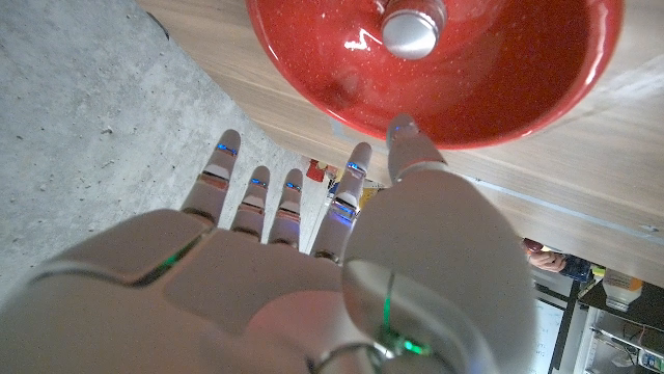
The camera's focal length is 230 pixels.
How far from the camera would you say the spot at pixel (271,113) is?
435mm
If I'm looking through this camera, how far away is the bowl at (498,94)?
136mm
Order the spot at pixel (182,72) and the spot at pixel (489,33) by distance to the camera: which is closest?
The spot at pixel (489,33)
From where this photo was taken, how far away is the spot at pixel (595,22)?
66mm
How far is the spot at pixel (375,16) from me, looking through this camera?
153mm
What's the z-distance of the spot at pixel (587,237) from the camera?
391mm
